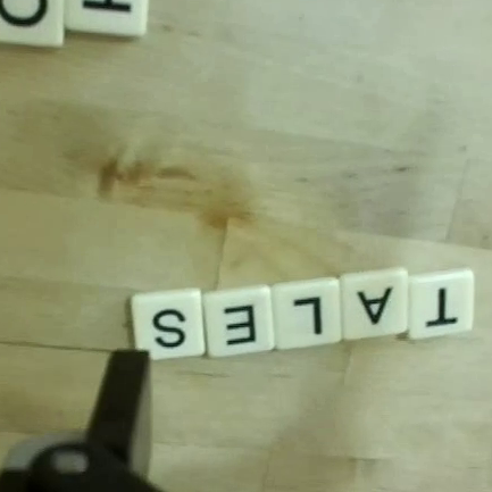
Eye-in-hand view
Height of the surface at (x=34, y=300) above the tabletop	0.0 cm.
